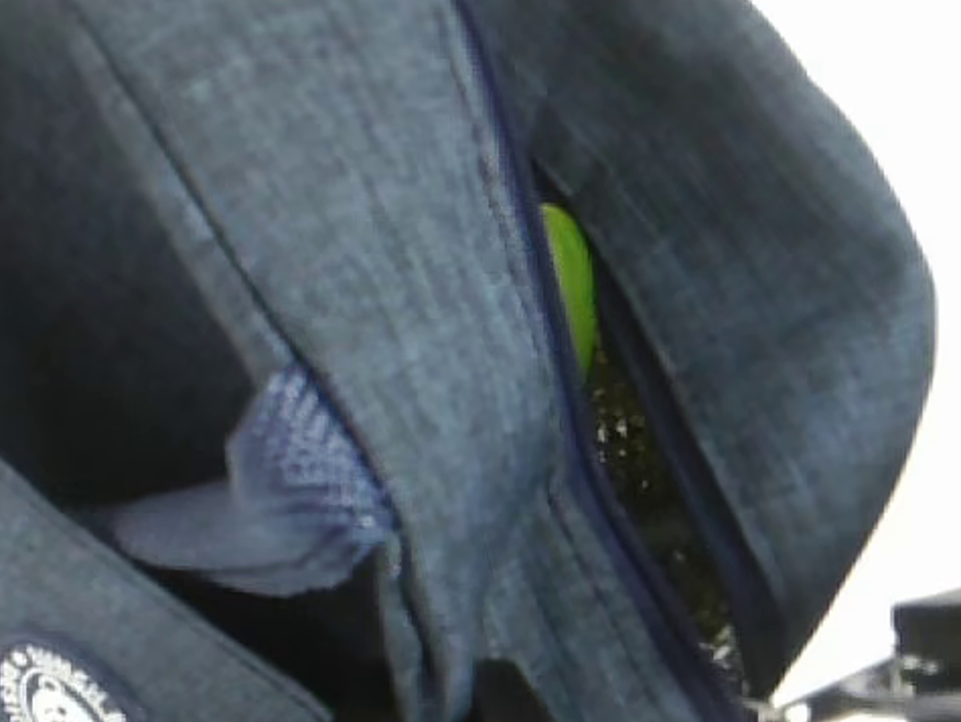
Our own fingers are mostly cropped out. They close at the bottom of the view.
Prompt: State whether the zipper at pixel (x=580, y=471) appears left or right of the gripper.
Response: Right

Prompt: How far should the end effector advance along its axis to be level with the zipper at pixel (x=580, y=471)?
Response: About 7 millimeters

